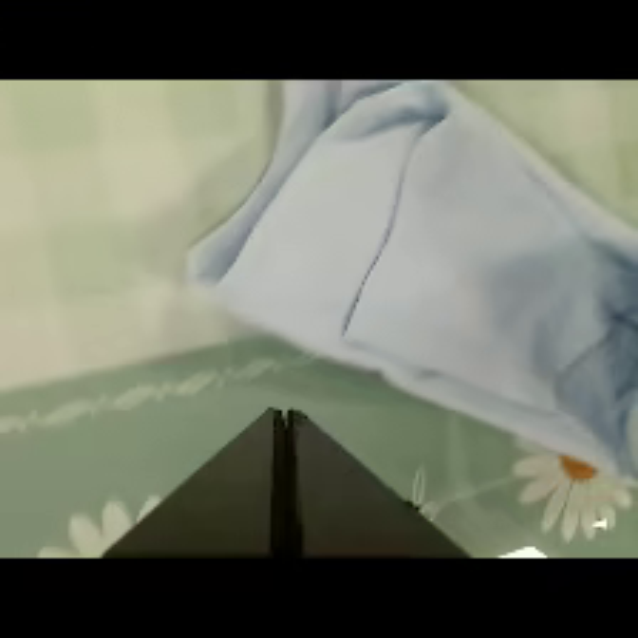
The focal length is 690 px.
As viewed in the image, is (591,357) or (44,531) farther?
(591,357)

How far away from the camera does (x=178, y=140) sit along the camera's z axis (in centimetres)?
37.1

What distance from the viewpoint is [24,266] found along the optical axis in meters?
0.34

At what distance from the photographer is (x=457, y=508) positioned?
0.43m

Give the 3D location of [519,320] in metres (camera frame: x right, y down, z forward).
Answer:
(0.148, -0.006, 0.455)

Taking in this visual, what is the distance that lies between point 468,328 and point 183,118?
218 mm

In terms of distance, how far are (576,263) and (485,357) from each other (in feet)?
0.33

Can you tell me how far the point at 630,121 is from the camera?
19.38 inches

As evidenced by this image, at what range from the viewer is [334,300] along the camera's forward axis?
405 mm

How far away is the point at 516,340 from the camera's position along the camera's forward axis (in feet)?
1.49

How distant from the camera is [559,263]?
0.47 metres

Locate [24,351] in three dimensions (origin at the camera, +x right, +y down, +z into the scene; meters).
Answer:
(-0.136, 0.011, 0.341)

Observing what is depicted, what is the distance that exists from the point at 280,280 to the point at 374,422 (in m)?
0.10

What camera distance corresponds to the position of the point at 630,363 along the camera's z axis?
49.2 centimetres

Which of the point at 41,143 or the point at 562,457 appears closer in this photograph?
the point at 41,143

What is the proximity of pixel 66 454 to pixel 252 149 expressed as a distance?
0.19m

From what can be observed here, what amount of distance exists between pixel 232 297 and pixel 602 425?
28.3 cm

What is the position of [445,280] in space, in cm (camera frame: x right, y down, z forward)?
(9.4, -3.1, 43.4)

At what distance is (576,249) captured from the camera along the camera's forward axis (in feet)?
1.55

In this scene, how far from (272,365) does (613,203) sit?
28.1 centimetres

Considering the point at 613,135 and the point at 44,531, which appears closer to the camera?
the point at 44,531
